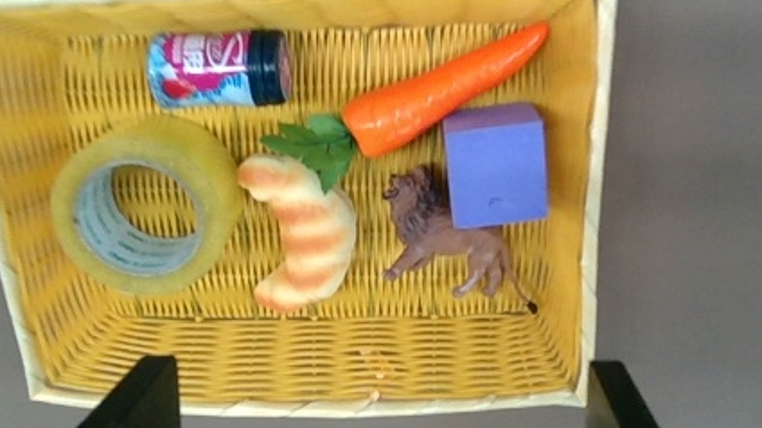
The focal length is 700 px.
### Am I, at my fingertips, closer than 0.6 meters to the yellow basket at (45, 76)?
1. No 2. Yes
2

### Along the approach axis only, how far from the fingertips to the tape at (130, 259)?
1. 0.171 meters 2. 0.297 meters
2

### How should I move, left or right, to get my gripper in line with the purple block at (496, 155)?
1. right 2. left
1

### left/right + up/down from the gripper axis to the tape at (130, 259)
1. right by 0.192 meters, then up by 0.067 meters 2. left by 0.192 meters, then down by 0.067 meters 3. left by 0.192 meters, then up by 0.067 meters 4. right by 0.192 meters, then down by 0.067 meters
2

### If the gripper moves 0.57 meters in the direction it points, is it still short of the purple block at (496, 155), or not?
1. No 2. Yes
1

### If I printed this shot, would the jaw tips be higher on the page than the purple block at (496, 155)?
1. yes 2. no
2

